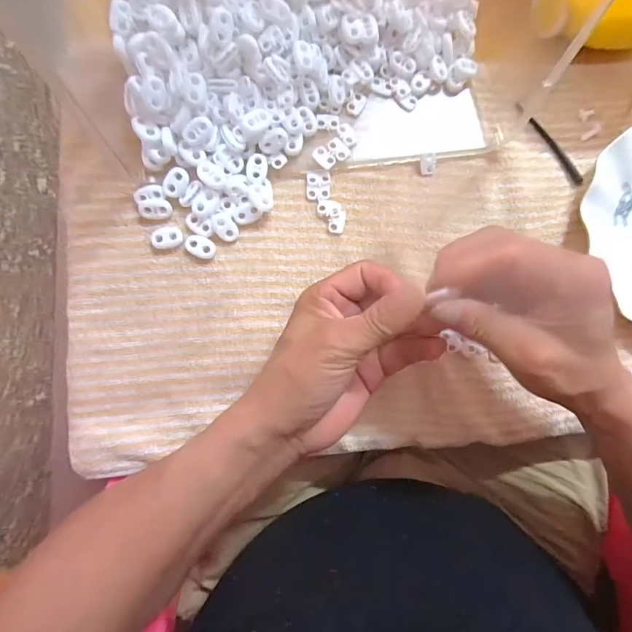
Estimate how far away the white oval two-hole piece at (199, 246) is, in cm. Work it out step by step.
Edges: (184, 247), (216, 247)
True size ≈ 2.4 cm
Size in pixels = 216 - 184 = 32 px
Focal length ≈ 420 px
Depth = focal length · true size / size in pixels = 420 · 2.4 / 32 = 31.5 cm
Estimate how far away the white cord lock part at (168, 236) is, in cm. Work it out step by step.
Edges: (149, 238), (183, 238)
True size ≈ 2.5 cm
Size in pixels = 183 - 149 = 34 px
Depth = focal length · true size / size in pixels = 420 · 2.5 / 34 = 30.9 cm
